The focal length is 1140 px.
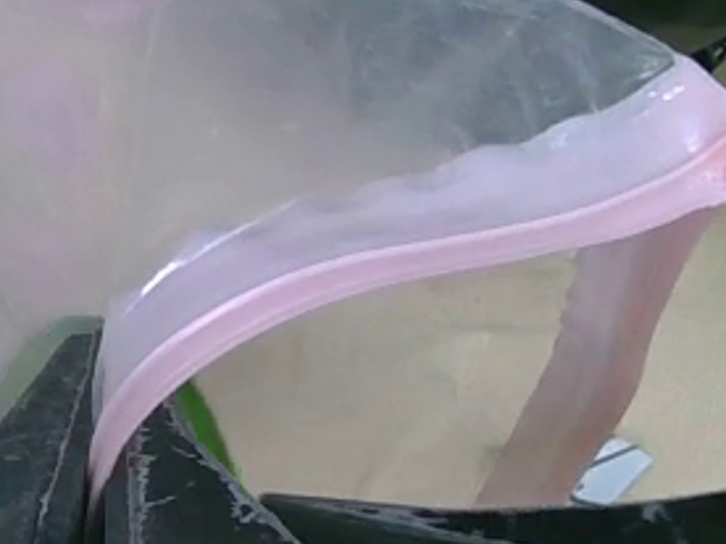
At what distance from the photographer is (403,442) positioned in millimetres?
407

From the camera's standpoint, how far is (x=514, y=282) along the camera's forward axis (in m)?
0.421

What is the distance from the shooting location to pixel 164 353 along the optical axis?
5.06 inches

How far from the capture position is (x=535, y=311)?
42.2 cm

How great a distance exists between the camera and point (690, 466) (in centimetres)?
43.5

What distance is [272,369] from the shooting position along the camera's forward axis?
0.396 m

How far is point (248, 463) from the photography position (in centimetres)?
39.3

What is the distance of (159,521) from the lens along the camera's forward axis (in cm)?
8.7

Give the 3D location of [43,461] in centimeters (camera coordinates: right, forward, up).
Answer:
(-2.8, 9.8, -1.7)

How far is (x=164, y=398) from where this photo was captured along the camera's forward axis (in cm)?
11.8
